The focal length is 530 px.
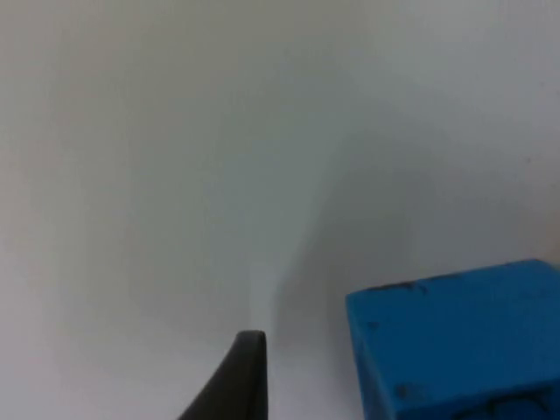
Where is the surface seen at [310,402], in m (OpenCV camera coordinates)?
(0.007, 0.049, 0.144)

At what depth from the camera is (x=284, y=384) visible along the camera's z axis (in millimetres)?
143

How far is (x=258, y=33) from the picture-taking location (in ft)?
0.404

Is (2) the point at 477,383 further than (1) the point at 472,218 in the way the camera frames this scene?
No

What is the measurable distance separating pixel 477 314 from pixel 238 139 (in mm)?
67

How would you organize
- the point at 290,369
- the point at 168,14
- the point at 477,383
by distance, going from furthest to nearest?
1. the point at 290,369
2. the point at 168,14
3. the point at 477,383

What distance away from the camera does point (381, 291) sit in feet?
0.442

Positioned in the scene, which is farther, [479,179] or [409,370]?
[479,179]

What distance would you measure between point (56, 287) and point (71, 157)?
3.3 cm

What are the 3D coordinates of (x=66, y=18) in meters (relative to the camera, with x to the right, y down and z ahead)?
(-0.048, -0.045, 0.121)

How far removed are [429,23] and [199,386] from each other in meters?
0.106

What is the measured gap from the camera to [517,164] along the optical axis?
0.133 metres

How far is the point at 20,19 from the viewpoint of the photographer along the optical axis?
0.120 m

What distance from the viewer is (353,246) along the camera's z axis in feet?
0.444

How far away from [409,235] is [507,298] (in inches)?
1.06

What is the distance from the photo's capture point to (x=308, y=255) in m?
0.135

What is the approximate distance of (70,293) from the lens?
0.135 meters

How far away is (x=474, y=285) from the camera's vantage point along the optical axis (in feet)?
0.429

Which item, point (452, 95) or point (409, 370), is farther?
point (452, 95)

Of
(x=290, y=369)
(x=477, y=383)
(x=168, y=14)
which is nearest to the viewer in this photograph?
(x=477, y=383)

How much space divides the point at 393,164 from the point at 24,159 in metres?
0.088

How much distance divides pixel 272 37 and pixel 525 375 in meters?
0.087

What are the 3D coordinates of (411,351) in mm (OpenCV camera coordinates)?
(26, 26, 108)
